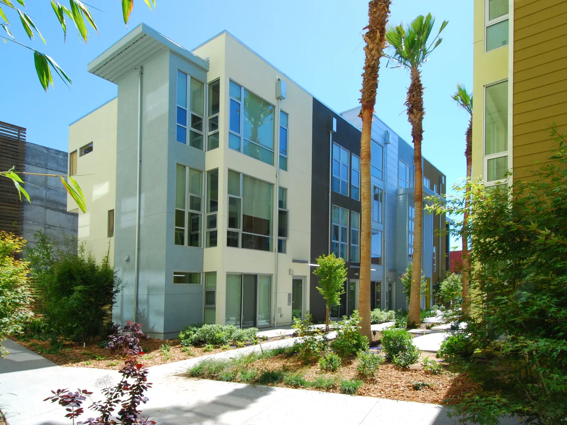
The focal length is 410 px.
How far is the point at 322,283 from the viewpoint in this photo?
48.5 ft

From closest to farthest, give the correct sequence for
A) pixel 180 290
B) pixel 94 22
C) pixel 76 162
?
pixel 94 22, pixel 180 290, pixel 76 162

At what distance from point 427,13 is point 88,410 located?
15923 mm

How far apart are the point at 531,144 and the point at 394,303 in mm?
22076

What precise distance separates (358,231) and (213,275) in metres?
10.8

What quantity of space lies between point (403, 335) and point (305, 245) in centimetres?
982

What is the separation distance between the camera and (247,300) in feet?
49.9

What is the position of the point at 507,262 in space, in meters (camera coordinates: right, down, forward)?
(2.56, 0.57, 4.67)

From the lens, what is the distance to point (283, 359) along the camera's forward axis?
9282mm

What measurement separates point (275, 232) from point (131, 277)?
5725 millimetres

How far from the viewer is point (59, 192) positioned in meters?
25.3

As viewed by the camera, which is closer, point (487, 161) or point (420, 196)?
point (487, 161)

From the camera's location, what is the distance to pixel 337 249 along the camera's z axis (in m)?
21.0

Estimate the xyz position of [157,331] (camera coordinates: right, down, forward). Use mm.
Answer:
(-4099, 3857, 13334)

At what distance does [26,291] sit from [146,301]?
6746mm

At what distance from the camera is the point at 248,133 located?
15.7 meters

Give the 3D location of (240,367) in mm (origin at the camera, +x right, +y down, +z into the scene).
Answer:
(-865, 3100, 8186)

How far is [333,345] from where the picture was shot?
9.52m

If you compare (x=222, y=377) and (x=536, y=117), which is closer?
(x=536, y=117)

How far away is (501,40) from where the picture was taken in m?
8.72

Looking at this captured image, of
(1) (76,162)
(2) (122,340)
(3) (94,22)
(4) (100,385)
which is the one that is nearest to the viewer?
(3) (94,22)

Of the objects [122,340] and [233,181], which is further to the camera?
[233,181]

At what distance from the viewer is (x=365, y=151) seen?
11.6m
